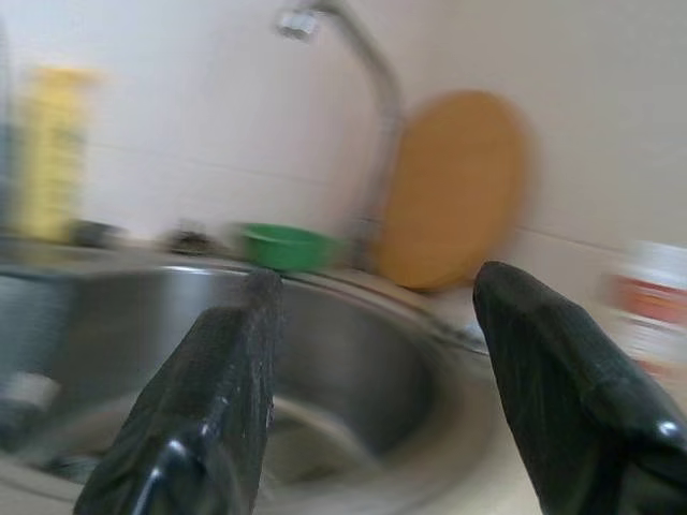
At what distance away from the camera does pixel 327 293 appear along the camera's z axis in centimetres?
54.6

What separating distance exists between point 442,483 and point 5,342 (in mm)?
340

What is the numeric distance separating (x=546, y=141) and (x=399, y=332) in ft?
0.913

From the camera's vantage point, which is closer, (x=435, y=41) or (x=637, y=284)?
(x=637, y=284)

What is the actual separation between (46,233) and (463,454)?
0.486 meters

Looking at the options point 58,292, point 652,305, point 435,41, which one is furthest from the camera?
point 435,41

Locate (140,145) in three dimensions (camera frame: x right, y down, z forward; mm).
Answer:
(-261, -136, 554)

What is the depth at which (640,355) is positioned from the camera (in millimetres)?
326

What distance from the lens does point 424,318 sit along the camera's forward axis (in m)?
0.501

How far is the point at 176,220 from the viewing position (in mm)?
602

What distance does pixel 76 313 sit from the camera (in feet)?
1.367

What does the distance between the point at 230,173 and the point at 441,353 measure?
39.3 cm

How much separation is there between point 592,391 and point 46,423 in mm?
484

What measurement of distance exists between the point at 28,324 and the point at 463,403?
14.20 inches

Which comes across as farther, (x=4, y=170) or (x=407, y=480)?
(x=4, y=170)

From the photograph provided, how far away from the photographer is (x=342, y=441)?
1.654ft

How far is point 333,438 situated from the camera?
20.01 inches

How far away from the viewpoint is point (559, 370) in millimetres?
63

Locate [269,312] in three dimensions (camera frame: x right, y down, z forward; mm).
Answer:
(-14, 11, 81)

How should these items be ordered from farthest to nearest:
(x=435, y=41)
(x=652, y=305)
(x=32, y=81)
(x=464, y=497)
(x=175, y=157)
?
1. (x=435, y=41)
2. (x=175, y=157)
3. (x=32, y=81)
4. (x=652, y=305)
5. (x=464, y=497)

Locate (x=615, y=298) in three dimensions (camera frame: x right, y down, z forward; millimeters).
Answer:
(218, 38, 348)

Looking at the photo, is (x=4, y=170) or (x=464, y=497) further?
(x=4, y=170)

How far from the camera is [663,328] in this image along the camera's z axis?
317 millimetres
